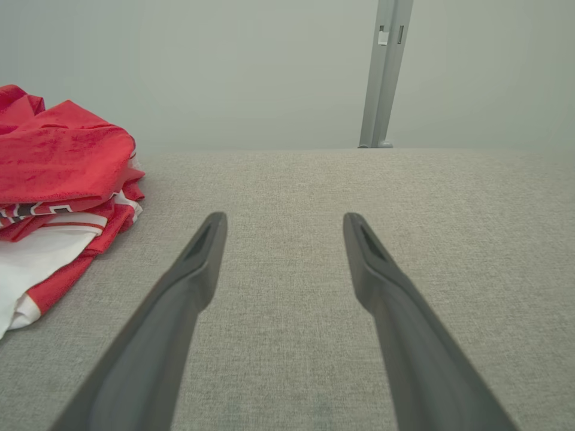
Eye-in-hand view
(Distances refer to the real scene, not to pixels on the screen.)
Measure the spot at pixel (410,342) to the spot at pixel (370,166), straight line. 307 mm
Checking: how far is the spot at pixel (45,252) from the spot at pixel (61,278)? 27 mm
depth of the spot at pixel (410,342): 68 mm
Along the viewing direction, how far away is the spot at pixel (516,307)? 203 mm
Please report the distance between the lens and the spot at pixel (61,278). 206 mm
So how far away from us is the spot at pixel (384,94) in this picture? 672 mm
